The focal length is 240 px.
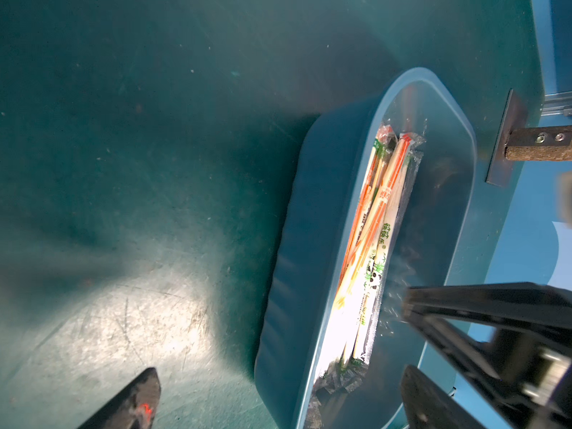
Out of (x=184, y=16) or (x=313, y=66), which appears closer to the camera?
(x=184, y=16)

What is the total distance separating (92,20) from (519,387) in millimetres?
251

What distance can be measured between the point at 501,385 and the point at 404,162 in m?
0.15

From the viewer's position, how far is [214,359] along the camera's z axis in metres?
0.16

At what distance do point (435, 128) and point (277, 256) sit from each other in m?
0.15

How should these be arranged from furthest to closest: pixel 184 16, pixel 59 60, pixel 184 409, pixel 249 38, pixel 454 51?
pixel 454 51
pixel 184 409
pixel 249 38
pixel 184 16
pixel 59 60

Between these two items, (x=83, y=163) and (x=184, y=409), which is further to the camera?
(x=184, y=409)

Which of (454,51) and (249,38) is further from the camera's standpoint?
(454,51)

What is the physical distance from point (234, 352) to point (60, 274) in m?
0.12

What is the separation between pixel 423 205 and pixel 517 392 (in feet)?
0.48

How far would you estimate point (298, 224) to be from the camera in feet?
0.50

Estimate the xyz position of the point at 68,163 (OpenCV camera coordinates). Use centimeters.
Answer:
(-9.0, -2.0, 9.9)

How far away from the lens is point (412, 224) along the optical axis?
0.795 ft

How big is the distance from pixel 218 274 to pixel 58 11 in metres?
0.13

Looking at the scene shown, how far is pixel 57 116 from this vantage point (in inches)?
3.74

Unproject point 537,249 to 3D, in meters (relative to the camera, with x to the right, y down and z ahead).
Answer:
(0.558, 0.073, 0.542)

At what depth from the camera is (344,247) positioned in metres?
0.12

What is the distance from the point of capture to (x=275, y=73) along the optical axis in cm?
14.8

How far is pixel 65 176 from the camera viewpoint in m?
0.10

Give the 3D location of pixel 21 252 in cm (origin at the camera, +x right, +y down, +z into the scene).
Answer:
(-10.7, 1.5, 9.6)

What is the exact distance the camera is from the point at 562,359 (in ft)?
0.39

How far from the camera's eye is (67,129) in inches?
3.83

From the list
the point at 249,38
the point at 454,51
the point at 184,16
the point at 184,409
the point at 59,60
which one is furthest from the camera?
the point at 454,51
